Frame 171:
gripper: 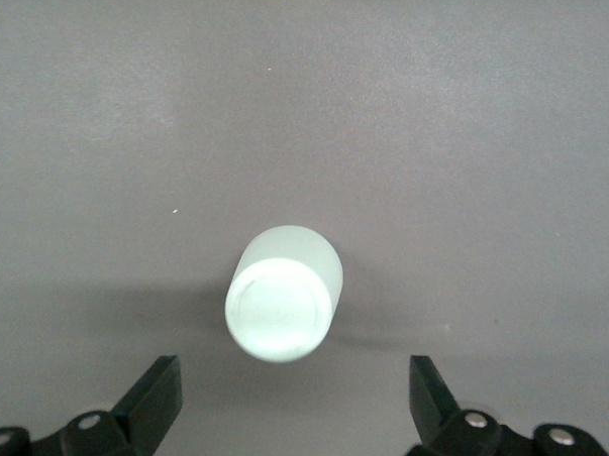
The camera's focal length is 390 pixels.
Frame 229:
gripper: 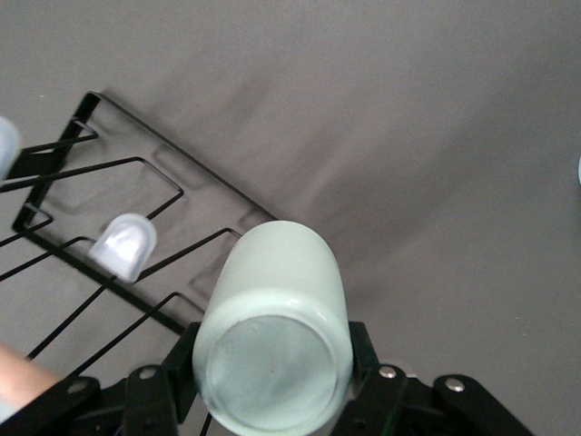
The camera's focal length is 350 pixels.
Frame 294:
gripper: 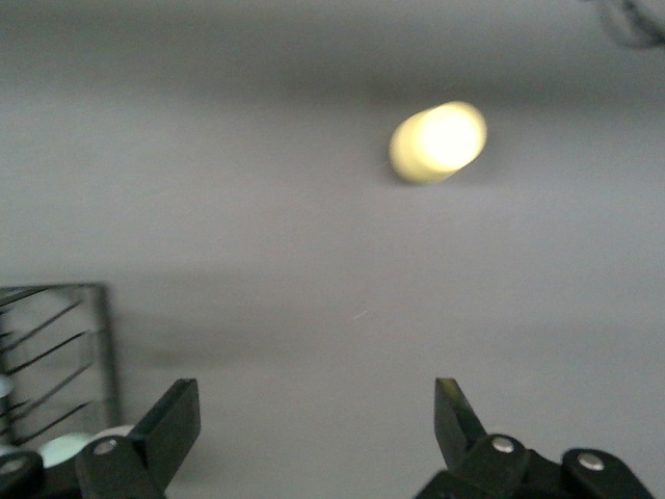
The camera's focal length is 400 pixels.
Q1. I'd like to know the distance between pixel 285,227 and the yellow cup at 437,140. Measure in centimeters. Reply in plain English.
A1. The real-world distance between pixel 285,227 and the yellow cup at 437,140 is approximately 19.0 cm.

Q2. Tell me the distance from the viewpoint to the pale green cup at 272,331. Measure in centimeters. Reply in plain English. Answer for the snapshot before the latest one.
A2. The photo places the pale green cup at 272,331 at a depth of 11.7 cm.

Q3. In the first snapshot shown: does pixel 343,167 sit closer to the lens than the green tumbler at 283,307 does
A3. no

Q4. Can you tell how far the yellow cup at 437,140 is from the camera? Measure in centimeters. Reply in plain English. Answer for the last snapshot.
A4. The yellow cup at 437,140 appears at a camera distance of 35.0 cm.

